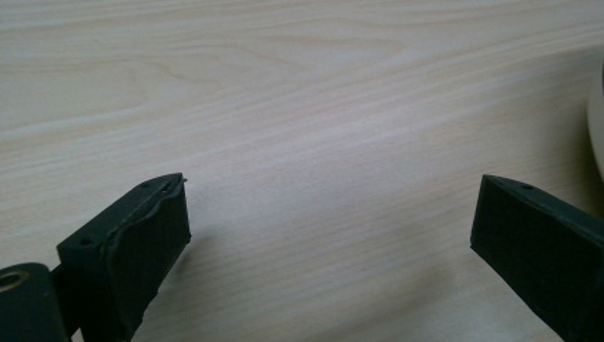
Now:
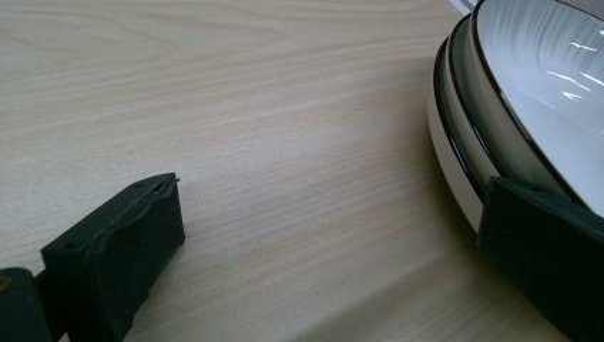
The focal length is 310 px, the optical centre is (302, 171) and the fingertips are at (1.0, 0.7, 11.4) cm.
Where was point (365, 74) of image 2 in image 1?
[497, 82]
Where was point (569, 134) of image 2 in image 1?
out of view
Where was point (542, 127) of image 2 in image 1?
out of view
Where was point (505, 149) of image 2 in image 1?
out of view
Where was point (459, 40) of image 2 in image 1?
out of view
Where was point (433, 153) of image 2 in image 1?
[593, 171]
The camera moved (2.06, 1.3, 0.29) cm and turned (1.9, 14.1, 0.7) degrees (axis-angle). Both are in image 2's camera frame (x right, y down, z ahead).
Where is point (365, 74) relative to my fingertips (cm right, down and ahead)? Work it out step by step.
Same point in image 1: (497, 82)
Lens distortion: small
Corrected for the turn = (497, 82) rotated by (-1.9, -14.1, -0.7) degrees = (401, 100)
Disparity in x = 401 - 365 = 36 px
Pixels from centre = 401 - 302 = 99 px
Depth = (focal length × move right - pixels from centre × move ahead) / disparity = (310 × 2.06 - 99 × 0.29) / 36 = (638.6 - 28.71) / 36 = 609.89 / 36 = 16.9 cm
Right of the camera = (x - centre x) × depth / focal length = (365 - 302) × 16.9 / 310 = 3.4 cm
Down from the camera = (y - centre y) × depth / focal length = (74 - 171) × 16.9 / 310 = -5.3 cm
Offset = (right, down, depth) - fingertips = (3.4, -5.3, 16.9) - (1.0, 0.7, 11.4) = (2.4, -6.0, 5.5) cm
Between the fingers? no
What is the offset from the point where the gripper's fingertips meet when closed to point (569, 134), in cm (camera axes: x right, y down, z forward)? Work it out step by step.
Same point in image 1: out of view, so can't triangulate
Depth ≈ 16.3 cm
Right of the camera ≈ 14.2 cm
Down from the camera ≈ -1.9 cm
Offset = (right, down, depth) - fingertips = (14.2, -1.9, 16.3) - (1.0, 0.7, 11.4) = (13.2, -2.6, 4.9) cm
Between the fingers? no
